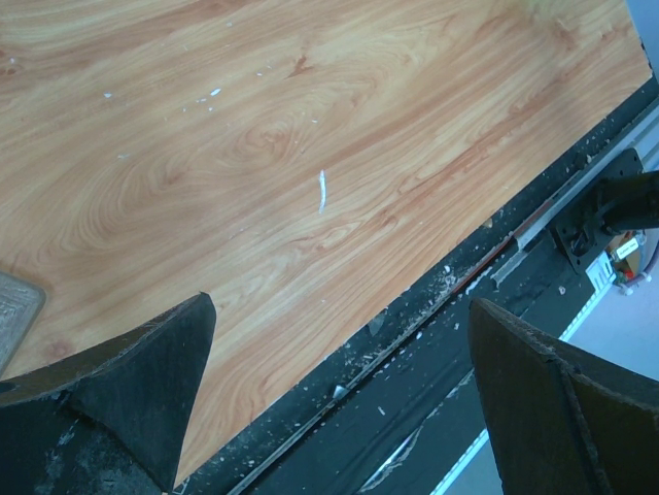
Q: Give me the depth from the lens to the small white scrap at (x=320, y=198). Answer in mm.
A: 353 millimetres
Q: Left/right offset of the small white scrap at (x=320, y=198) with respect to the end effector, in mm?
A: 17 millimetres to the left
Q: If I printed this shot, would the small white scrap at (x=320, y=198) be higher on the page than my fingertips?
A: yes
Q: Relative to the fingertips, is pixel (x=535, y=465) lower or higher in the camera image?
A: lower
